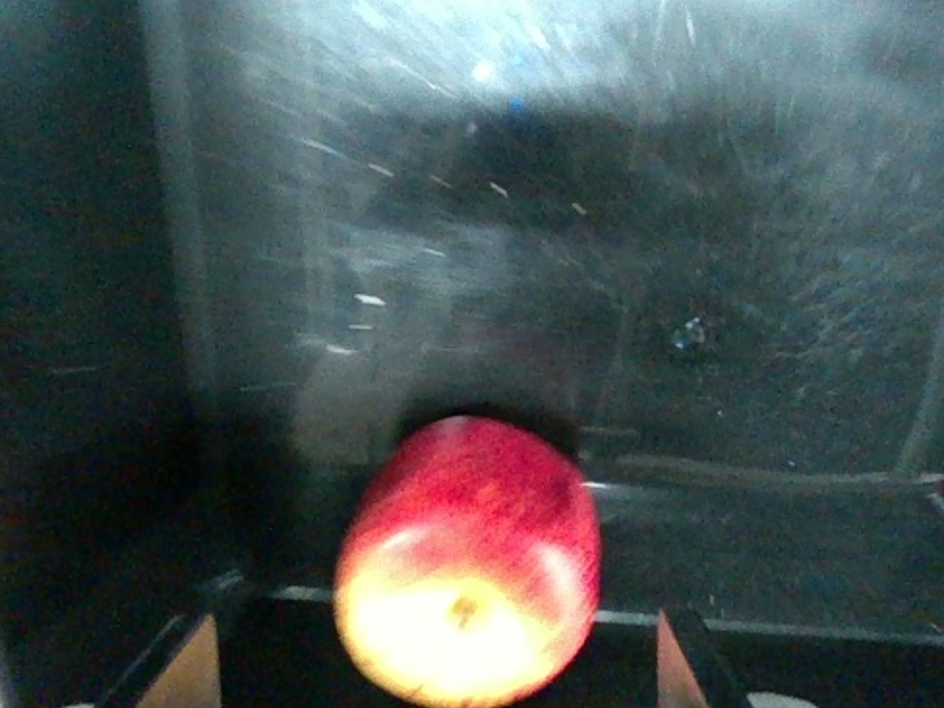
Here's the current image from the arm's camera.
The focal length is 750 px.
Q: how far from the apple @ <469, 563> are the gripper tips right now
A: 3.6 cm
